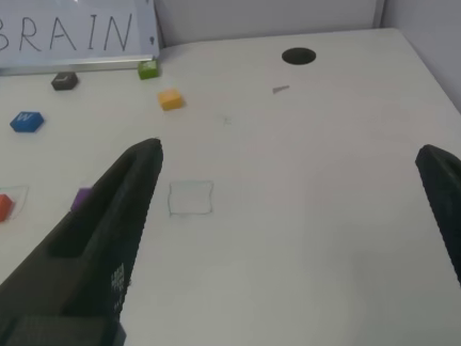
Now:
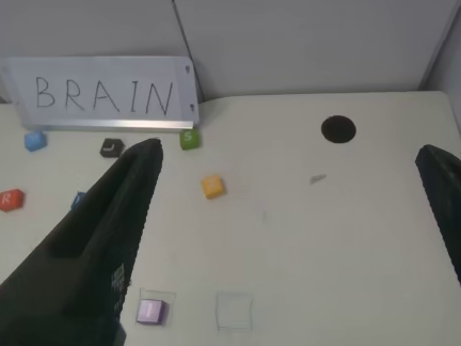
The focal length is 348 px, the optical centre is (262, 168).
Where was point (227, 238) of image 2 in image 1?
[185, 139]
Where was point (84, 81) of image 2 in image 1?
[41, 19]
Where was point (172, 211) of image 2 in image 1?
[125, 124]
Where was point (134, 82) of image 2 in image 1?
[93, 16]
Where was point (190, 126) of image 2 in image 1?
[149, 58]
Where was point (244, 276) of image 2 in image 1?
[203, 167]
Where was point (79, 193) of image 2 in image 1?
[23, 113]
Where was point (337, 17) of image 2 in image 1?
out of view
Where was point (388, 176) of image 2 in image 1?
[352, 84]
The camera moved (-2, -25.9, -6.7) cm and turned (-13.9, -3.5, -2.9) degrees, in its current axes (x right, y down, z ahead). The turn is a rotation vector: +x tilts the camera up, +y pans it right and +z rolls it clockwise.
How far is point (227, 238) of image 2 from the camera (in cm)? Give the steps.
Same point in image 1: (185, 139)
Lens distortion: small
Corrected for the turn = (185, 139) rotated by (13.9, 3.5, 2.9) degrees = (207, 48)
Disparity in y = 48 - 238 = -190 px
Pixels from centre = 48 - 168 = -120 px
Depth = (focal length * move down - pixels from centre * move ahead) / disparity = (348 * (-25.9) - (-120) * (-6.7)) / (-190) = (-9013.2 - 804) / (-190) = -9817.2 / (-190) = 51.7 cm
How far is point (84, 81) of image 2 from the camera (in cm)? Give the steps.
Same point in image 1: (41, 19)
Lens distortion: small
Corrected for the turn = (41, 19) rotated by (13.9, 3.5, 2.9) degrees = (50, -99)
Disparity in y = -99 - 81 = -180 px
Pixels from centre = -99 - 168 = -267 px
Depth = (focal length * move down - pixels from centre * move ahead) / disparity = (348 * (-25.9) - (-267) * (-6.7)) / (-180) = (-9013.2 - 1788.9) / (-180) = -10802.1 / (-180) = 60.0 cm
